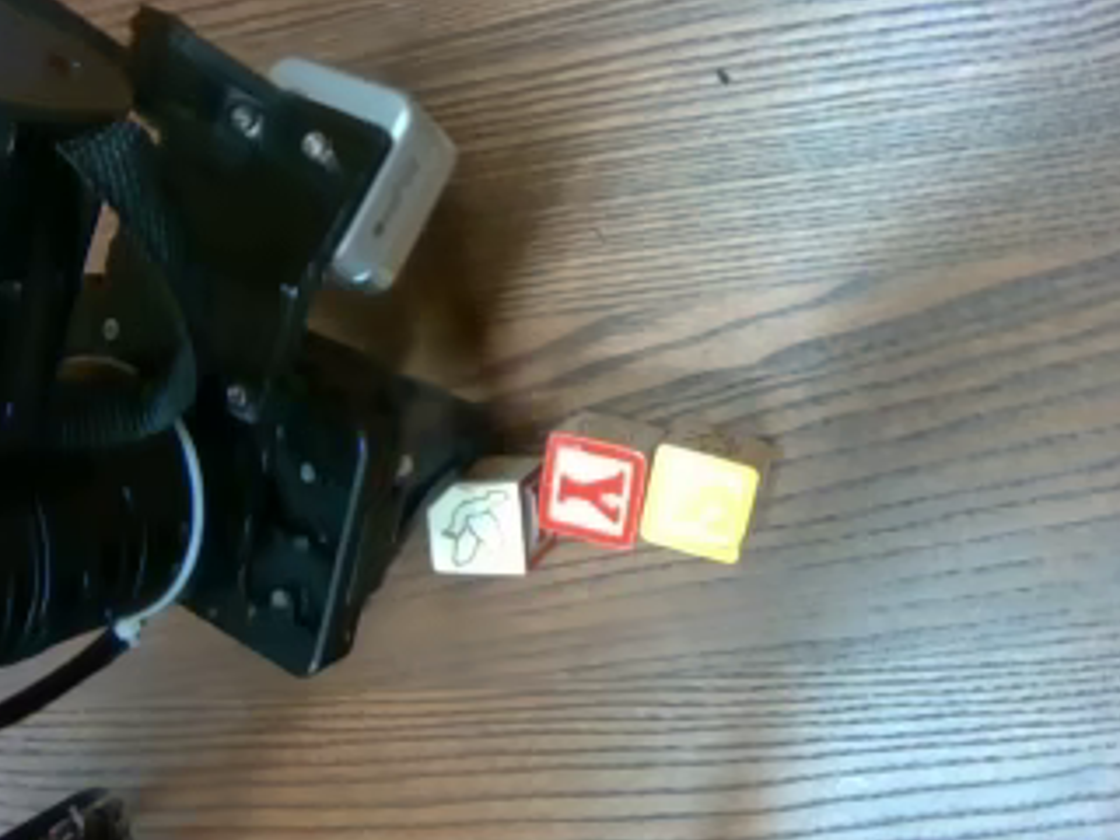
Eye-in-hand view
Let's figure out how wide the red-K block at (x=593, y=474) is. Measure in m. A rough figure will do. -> 0.03
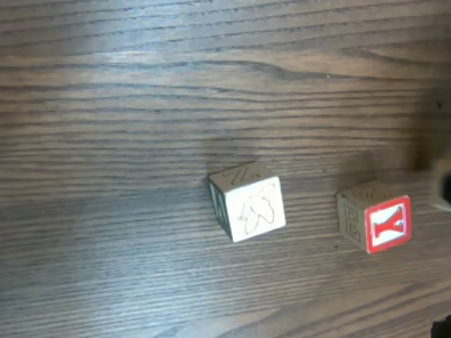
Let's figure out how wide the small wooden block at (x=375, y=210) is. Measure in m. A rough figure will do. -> 0.04
